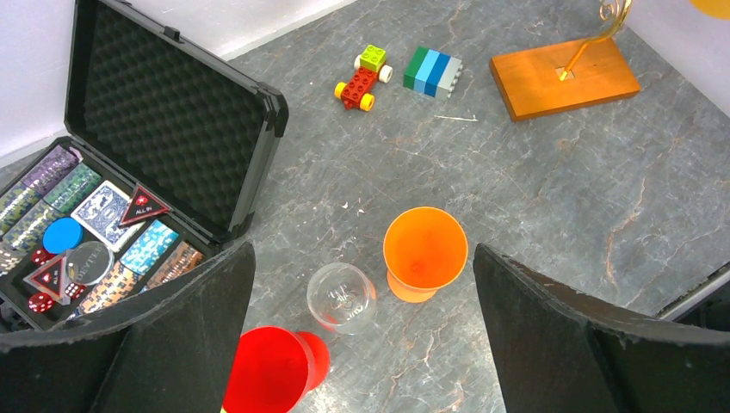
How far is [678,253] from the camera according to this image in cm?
52.0

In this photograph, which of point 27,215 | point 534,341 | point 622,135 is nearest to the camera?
point 534,341

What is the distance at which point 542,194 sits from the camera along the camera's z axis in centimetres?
55.5

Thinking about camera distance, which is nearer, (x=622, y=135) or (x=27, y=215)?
(x=27, y=215)

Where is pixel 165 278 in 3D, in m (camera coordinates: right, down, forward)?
(-0.256, 0.088, 0.462)

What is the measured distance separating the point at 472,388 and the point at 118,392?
0.481 metres

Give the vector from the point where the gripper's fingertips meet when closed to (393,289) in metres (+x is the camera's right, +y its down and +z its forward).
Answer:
(0.033, 0.093, 0.359)

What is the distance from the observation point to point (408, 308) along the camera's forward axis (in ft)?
1.662

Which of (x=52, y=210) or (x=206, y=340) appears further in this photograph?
(x=52, y=210)

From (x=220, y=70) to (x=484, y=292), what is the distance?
0.400 m

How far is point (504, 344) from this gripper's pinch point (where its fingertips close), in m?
0.060

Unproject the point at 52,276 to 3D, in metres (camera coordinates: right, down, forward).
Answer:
(-0.415, 0.090, 0.479)

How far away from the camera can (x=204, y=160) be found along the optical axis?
0.490 m

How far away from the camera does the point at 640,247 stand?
0.524 metres

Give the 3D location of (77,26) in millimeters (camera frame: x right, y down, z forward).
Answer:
(-394, -244, 495)

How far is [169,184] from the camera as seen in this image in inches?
20.53

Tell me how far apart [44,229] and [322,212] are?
0.375 meters

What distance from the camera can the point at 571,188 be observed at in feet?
1.829

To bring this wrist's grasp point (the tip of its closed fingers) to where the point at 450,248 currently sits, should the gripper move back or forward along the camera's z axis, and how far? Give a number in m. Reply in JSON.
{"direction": "forward", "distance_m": 0.250}

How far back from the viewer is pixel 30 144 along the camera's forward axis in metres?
0.623

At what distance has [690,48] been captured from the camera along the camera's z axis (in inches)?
24.05

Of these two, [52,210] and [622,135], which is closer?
[52,210]

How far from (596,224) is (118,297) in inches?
25.86

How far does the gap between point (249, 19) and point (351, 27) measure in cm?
18.1

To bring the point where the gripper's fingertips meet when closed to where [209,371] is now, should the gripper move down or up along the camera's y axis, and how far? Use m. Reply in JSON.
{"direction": "down", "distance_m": 0.028}

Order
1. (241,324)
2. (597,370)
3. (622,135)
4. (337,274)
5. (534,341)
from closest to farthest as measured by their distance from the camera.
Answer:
(597,370) → (534,341) → (241,324) → (337,274) → (622,135)

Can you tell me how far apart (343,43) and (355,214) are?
32.5 cm
